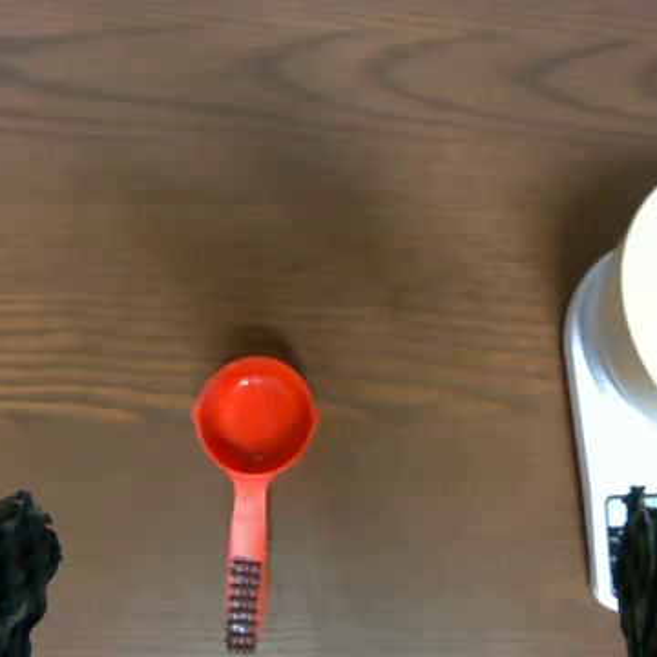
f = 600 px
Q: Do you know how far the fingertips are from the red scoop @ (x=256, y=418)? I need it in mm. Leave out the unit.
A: 250
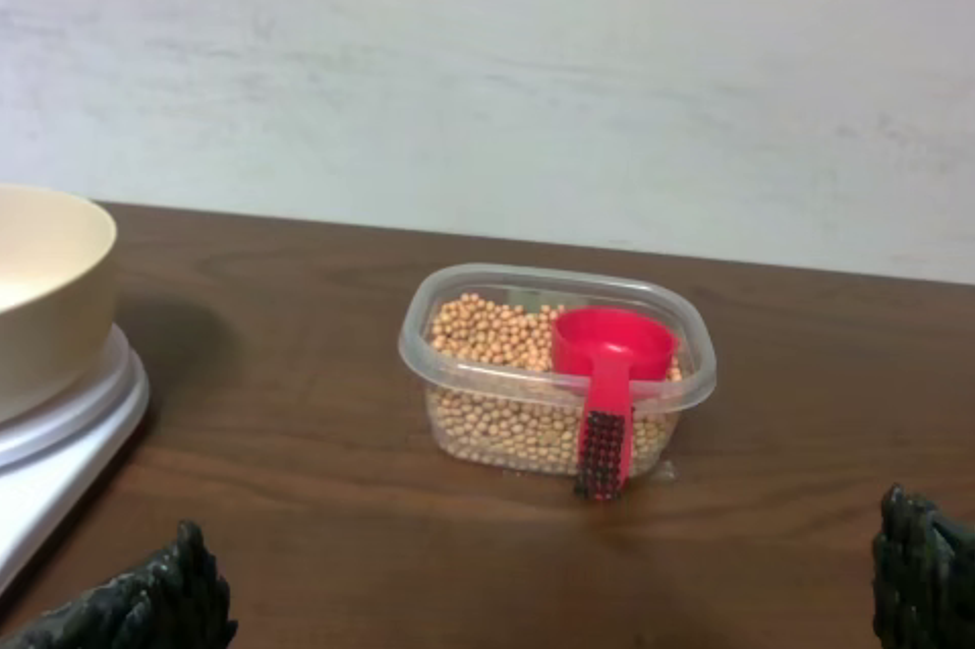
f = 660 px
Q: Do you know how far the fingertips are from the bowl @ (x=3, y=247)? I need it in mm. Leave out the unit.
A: 396
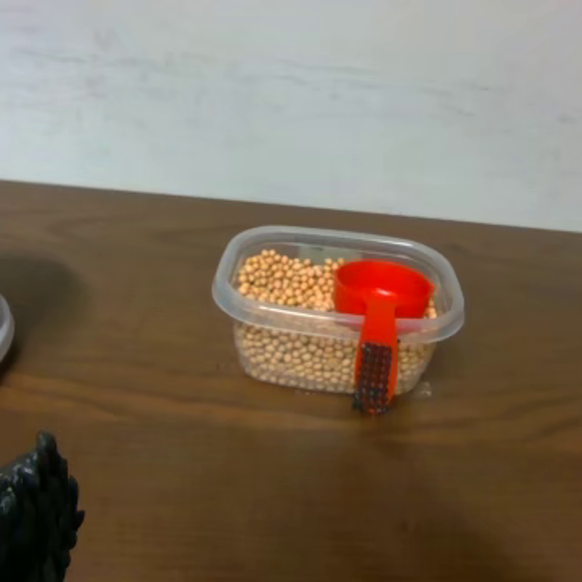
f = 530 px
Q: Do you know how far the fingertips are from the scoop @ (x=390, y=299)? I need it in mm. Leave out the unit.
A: 231
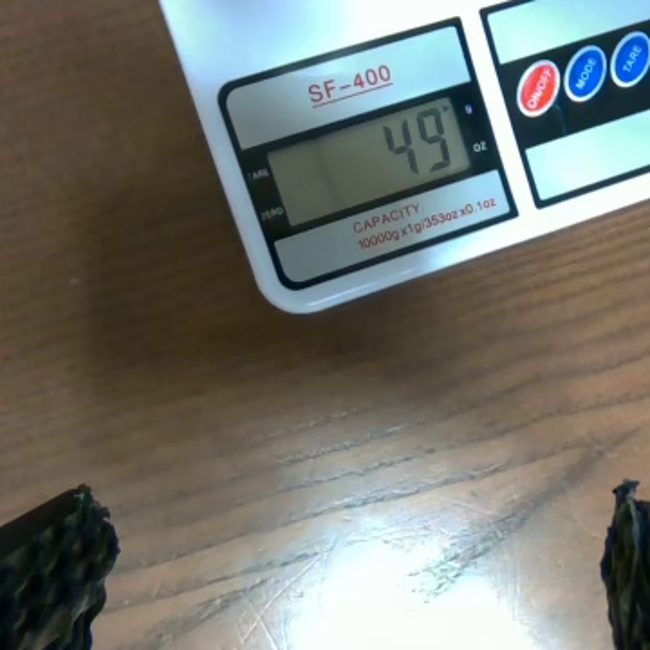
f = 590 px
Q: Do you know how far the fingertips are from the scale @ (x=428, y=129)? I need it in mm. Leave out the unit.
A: 106
